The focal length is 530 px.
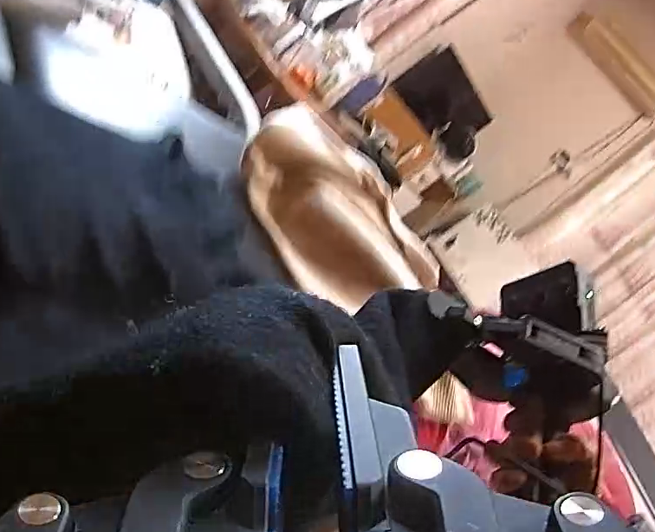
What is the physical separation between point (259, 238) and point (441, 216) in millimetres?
2854

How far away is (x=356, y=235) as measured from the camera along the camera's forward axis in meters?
0.690

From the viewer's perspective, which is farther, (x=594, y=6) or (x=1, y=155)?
(x=594, y=6)

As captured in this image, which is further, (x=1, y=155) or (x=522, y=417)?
(x=522, y=417)

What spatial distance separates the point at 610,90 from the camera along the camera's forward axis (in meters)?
3.031

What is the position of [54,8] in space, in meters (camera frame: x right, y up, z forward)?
(-0.416, 0.383, 0.661)

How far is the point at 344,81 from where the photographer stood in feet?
6.040

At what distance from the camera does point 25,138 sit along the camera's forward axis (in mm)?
296

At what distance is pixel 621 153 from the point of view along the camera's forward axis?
300.2cm

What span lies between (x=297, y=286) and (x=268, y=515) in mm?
571

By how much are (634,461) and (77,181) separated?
3.263 metres

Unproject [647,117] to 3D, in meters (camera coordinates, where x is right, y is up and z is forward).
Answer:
(2.113, 0.919, 2.935)

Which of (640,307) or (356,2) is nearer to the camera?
(356,2)

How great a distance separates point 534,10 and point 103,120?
2.938 m

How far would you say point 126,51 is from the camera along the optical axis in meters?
0.872

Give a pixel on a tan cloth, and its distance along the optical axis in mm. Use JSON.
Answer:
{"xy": [329, 201], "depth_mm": 703}

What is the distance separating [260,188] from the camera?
70.6 cm

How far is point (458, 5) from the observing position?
6.512 feet
